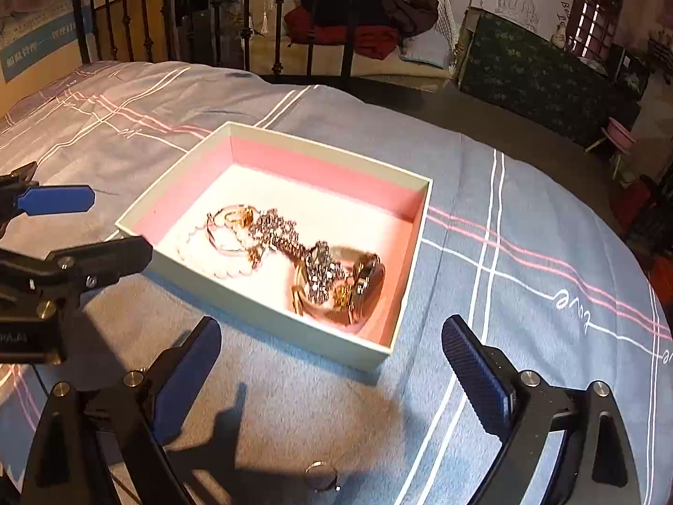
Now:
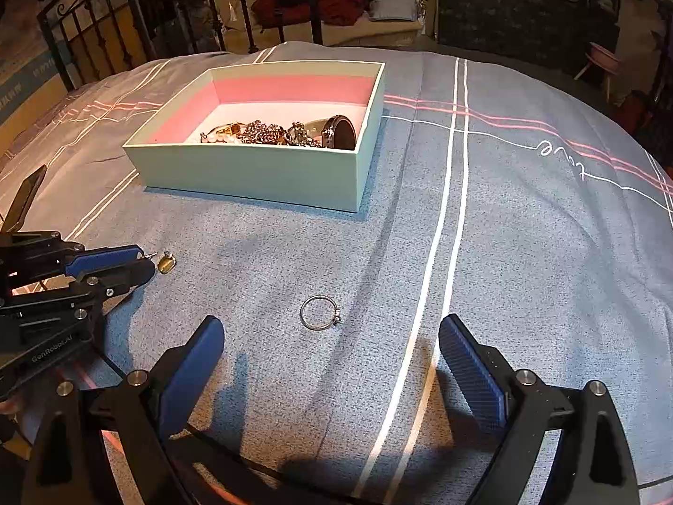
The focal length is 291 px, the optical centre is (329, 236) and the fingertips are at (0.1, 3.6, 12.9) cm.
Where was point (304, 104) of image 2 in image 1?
[331, 196]
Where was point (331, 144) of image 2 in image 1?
[361, 301]
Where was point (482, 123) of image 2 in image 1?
[509, 259]
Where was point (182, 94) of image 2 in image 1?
[193, 153]
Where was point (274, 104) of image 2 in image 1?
[297, 184]
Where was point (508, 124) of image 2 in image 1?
[533, 263]
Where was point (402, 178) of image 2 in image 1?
[421, 336]
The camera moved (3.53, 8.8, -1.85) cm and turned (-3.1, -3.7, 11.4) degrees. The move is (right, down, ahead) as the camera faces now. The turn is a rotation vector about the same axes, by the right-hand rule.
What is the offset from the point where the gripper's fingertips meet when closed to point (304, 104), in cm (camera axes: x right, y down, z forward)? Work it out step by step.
Same point in image 1: (331, 196)
Lens distortion: too large to triangulate
Estimated depth: about 28.5 cm
Right of the camera: about -2.6 cm
Down from the camera: about -13.9 cm
Offset = (right, down, depth) - fingertips = (-2.6, -13.9, 28.5) - (0.1, 3.6, 12.9) = (-2.7, -17.5, 15.6) cm
Between the fingers? no
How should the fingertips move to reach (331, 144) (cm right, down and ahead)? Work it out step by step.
Same point in image 1: (361, 301)
Lens distortion: small
Corrected for the turn = (361, 301) rotated by (3.1, 3.7, -11.4) degrees = (390, 276)
Parallax in y = 276 - 144 = 132 px
Pixels from centre = 276 - 236 = 40 px
Depth = (focal length * move down - pixels from centre * move ahead) / parallax = (291 * 8.8 - 40 * (-1.85)) / 132 = (2560.8 - (-74)) / 132 = 2634.8 / 132 = 20.0 cm
Right of the camera: about 0.2 cm
Down from the camera: about -6.5 cm
Offset = (right, down, depth) - fingertips = (0.2, -6.5, 20.0) - (0.1, 3.6, 12.9) = (0.1, -10.1, 7.1) cm
Between the fingers? no
